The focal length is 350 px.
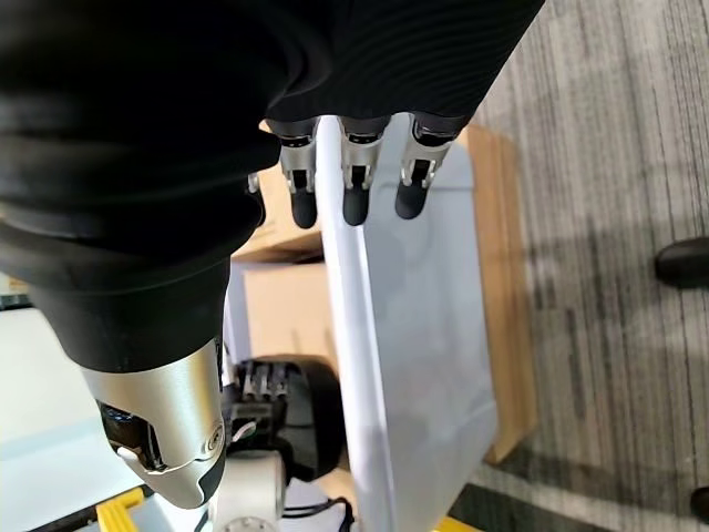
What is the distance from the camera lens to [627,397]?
0.516 m

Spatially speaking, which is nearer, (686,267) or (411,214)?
(411,214)

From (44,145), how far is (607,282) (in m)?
0.650

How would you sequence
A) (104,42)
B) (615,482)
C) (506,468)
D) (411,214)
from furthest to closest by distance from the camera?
(506,468), (615,482), (411,214), (104,42)

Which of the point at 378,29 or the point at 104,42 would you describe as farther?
the point at 378,29

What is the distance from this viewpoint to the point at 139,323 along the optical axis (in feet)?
0.203

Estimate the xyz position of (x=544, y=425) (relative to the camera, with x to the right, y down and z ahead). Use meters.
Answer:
(0.353, 0.242, 0.598)

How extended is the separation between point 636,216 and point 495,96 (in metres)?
0.297

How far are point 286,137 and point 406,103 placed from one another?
0.061 m

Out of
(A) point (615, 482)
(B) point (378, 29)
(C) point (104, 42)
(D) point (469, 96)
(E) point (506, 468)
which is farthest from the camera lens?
(E) point (506, 468)

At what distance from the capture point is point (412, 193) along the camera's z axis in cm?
16.3

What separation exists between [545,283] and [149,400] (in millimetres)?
634

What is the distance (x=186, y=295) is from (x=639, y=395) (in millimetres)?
661

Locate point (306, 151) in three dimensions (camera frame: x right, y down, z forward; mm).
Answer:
(-13, -55, 146)

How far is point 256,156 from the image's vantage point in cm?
6.0

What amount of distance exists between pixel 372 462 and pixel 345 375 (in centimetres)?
7.4

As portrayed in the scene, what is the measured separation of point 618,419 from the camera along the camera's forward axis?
0.525 metres

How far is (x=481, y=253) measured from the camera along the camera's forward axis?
475 millimetres

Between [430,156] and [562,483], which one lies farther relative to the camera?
[562,483]

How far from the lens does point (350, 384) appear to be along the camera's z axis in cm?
27.1

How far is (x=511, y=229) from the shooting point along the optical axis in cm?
56.2

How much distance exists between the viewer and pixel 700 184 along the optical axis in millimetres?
445

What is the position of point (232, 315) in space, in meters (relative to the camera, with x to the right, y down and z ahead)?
(-0.169, 0.052, 0.562)
